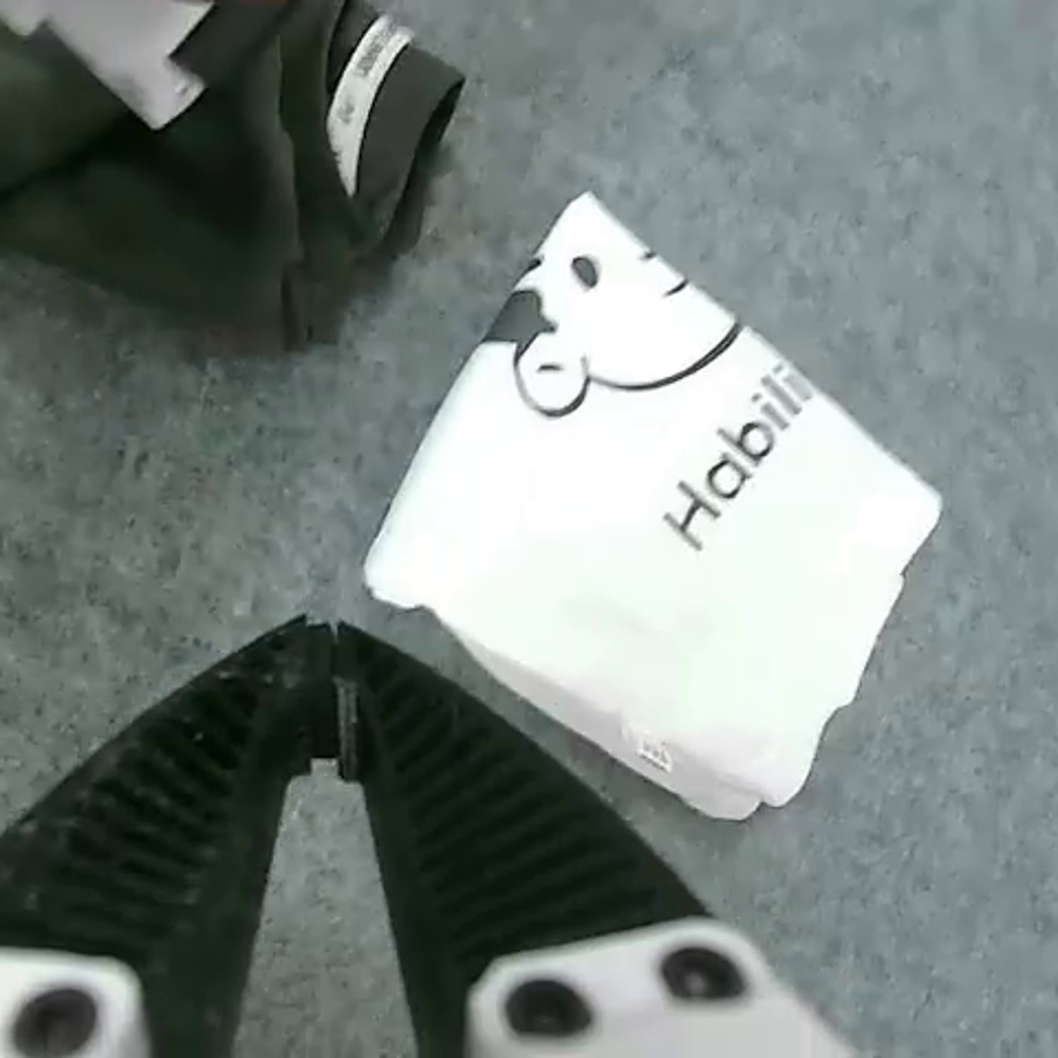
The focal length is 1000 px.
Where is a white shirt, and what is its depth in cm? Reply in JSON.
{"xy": [657, 532], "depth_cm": 30.7}
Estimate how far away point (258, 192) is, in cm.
25.6
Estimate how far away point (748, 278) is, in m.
0.338
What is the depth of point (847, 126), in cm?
35.0
